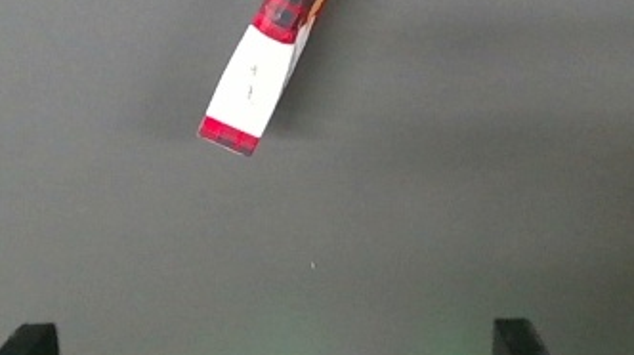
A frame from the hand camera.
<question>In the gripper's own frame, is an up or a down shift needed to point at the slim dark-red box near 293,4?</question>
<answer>up</answer>
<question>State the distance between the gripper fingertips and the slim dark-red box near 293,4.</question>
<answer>0.358 m</answer>
